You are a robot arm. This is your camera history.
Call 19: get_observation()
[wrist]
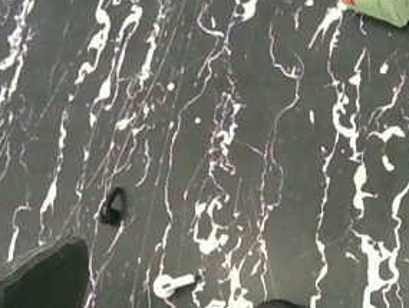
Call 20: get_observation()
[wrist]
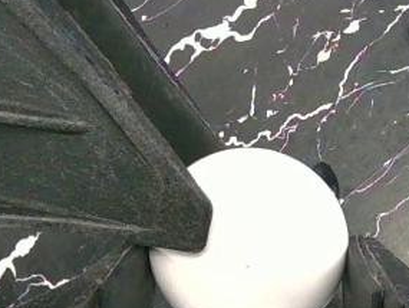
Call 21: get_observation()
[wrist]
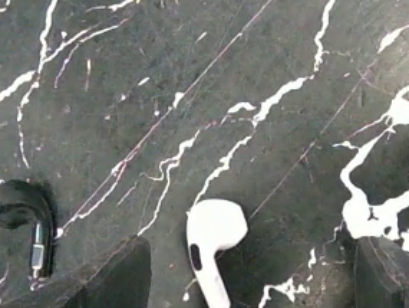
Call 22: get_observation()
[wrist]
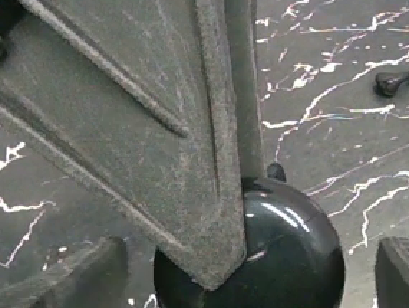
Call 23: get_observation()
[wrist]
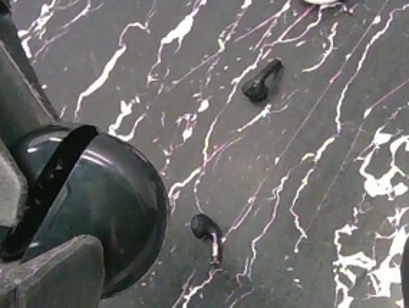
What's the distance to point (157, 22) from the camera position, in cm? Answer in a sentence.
As far as I can tell, point (157, 22) is 44 cm from the camera.

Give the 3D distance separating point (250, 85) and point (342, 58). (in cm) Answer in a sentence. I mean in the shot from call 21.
Between point (250, 85) and point (342, 58), the distance is 3 cm.

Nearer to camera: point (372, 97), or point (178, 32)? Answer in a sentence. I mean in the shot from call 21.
Of the two, point (372, 97) and point (178, 32), the one nearest the camera is point (372, 97).

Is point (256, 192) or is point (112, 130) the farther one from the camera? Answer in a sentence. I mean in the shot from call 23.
In terms of distance to the camera, between point (256, 192) and point (112, 130) the larger belongs to point (112, 130).

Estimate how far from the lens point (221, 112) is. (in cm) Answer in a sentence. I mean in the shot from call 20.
Point (221, 112) is at a depth of 31 cm.

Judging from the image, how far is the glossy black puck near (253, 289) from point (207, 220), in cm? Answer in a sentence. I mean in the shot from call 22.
The direct distance between the glossy black puck near (253, 289) and point (207, 220) works out to 2 cm.

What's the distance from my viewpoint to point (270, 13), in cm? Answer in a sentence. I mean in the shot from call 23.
Point (270, 13) lies at roughly 40 cm from the camera.

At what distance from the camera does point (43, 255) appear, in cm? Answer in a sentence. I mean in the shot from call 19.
Point (43, 255) lies at roughly 13 cm from the camera.

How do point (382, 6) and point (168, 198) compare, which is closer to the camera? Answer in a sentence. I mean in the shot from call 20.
Measured from the camera, the closer of point (382, 6) and point (168, 198) is point (168, 198).

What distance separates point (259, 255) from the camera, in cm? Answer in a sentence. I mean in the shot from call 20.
The z-distance from the camera to point (259, 255) is 13 cm.

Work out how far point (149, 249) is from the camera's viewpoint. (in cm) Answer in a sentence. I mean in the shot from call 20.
In camera coordinates, point (149, 249) has a depth of 14 cm.

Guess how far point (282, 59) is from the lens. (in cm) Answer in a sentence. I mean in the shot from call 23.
As far as I can tell, point (282, 59) is 38 cm from the camera.

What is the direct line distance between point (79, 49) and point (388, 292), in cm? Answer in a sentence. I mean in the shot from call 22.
A string stretched from point (79, 49) to point (388, 292) would measure 9 cm.

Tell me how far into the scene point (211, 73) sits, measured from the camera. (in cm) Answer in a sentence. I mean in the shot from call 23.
The camera is separated from point (211, 73) by 40 cm.

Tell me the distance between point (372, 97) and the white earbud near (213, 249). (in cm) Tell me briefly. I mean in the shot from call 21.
Straight-line distance, point (372, 97) to the white earbud near (213, 249): 6 cm.

